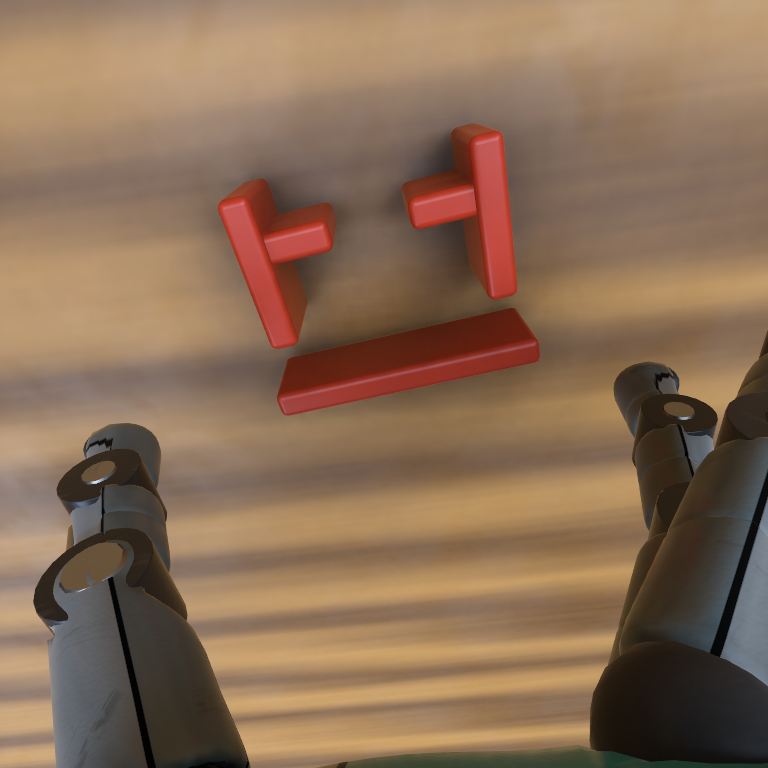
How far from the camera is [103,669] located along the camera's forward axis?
0.063 metres

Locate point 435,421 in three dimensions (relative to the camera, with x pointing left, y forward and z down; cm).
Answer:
(-1.9, 18.5, 1.4)

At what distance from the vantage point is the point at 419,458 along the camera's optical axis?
19.4cm

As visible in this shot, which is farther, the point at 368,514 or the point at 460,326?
the point at 368,514

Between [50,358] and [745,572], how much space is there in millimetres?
191

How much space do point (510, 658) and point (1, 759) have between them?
1.042 feet

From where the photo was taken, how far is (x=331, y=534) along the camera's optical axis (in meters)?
0.214

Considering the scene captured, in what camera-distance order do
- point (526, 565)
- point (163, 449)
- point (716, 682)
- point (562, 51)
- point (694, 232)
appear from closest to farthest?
1. point (716, 682)
2. point (562, 51)
3. point (694, 232)
4. point (163, 449)
5. point (526, 565)

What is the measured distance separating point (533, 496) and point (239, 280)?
0.144m

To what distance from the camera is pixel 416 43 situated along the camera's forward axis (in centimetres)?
12.5

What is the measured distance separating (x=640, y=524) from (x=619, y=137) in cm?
16.1

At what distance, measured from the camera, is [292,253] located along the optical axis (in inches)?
4.83

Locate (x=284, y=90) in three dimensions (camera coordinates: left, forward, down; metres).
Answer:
(0.026, 0.129, -0.077)

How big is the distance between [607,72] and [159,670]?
0.530ft

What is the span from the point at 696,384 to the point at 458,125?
12.7 centimetres

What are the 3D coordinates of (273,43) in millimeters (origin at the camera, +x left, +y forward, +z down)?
(28, 124, -85)

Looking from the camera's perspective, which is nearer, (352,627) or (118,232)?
(118,232)

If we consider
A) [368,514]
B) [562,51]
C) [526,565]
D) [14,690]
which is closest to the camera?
[562,51]

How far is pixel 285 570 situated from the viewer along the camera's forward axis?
0.225 metres

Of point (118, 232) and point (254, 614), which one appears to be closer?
point (118, 232)

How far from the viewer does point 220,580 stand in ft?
0.743

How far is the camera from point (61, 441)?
0.183 m

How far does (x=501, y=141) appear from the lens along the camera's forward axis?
0.110 m
